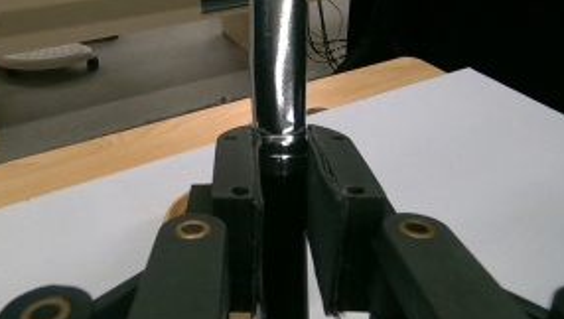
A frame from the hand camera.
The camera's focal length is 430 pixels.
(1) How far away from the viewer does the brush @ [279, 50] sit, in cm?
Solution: 9 cm
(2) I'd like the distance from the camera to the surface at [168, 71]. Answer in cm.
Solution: 183 cm
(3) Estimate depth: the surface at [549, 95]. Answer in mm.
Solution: 1162 mm
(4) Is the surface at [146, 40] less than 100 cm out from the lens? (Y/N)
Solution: N
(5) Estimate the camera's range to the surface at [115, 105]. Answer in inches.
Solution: 63 in
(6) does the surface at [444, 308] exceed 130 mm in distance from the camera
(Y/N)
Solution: N
